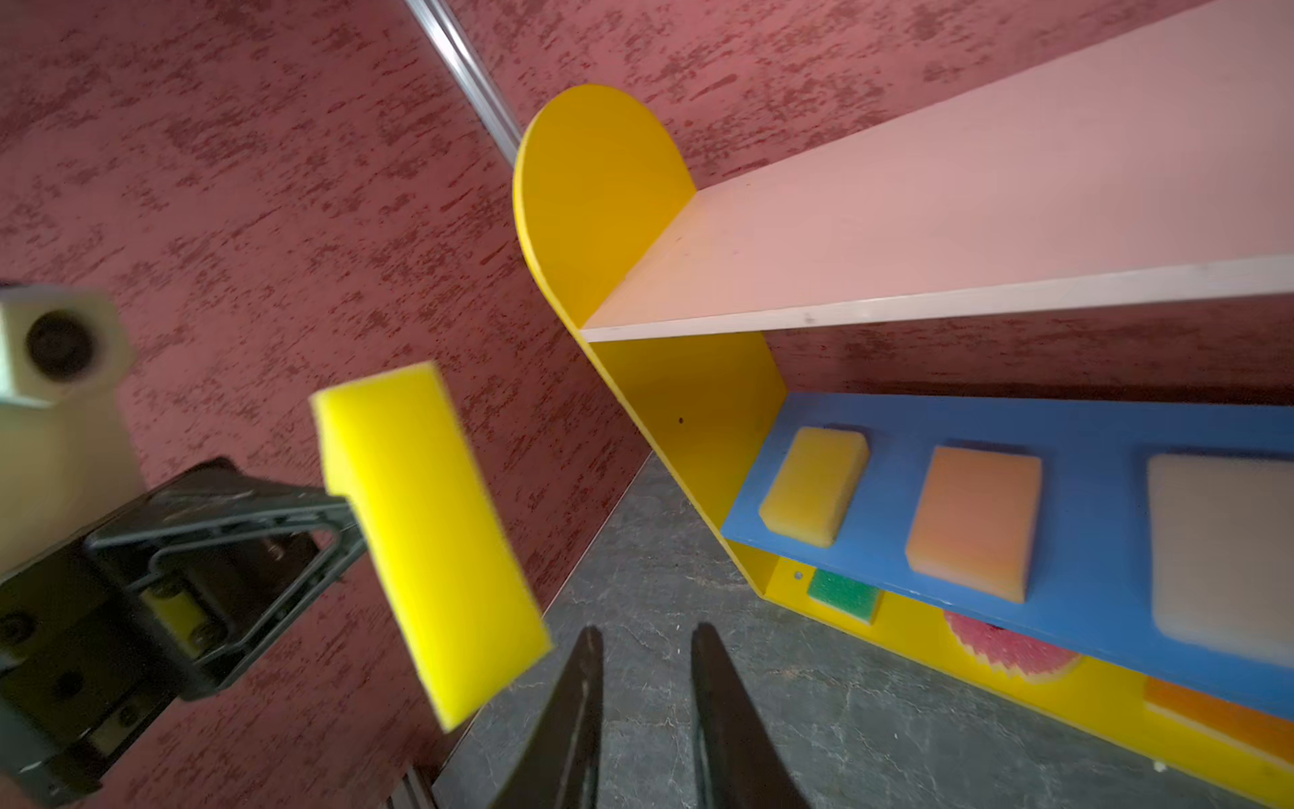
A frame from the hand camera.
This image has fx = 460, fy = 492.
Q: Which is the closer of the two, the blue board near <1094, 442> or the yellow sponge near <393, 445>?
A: yellow sponge
